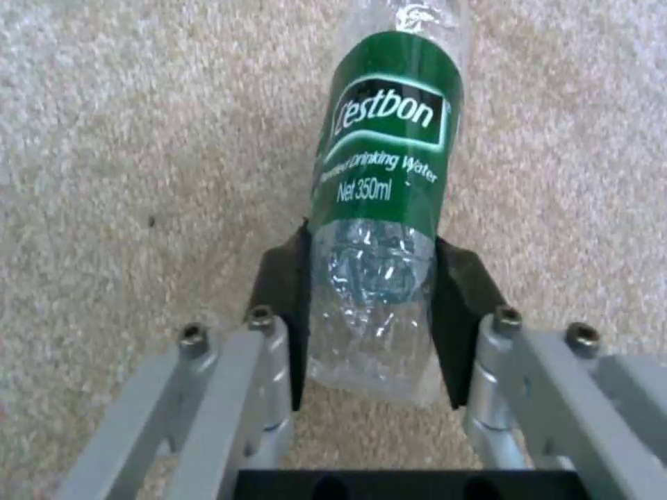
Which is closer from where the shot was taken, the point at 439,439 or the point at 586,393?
the point at 586,393

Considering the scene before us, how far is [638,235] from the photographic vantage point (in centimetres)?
20.8

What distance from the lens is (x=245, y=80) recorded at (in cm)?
17.4

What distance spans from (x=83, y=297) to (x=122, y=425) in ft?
0.339

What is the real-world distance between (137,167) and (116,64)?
0.042 m

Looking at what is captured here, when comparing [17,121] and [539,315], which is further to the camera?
[539,315]

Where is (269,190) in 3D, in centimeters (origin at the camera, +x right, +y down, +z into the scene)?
(-3.2, -2.2, 16.5)

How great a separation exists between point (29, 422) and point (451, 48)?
190 millimetres

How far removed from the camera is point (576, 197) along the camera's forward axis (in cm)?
20.3

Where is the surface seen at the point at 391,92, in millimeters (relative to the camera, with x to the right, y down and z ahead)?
(19, -40, 112)

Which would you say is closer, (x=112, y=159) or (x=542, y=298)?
(x=112, y=159)

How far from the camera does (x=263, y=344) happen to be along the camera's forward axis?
0.077 meters

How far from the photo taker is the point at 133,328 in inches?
5.58

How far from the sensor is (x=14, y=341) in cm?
13.3

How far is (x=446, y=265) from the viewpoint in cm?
10.7

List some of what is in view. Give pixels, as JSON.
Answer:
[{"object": "clear bottle", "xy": [386, 173]}]

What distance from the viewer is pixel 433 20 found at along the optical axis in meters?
0.121
